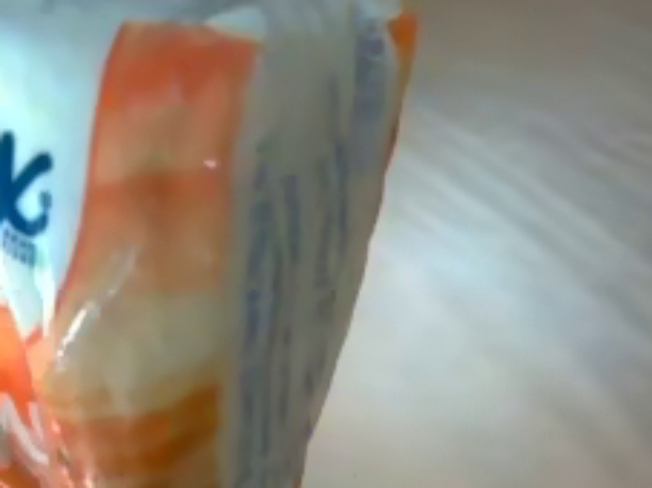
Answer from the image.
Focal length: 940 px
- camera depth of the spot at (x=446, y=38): 28.2 cm
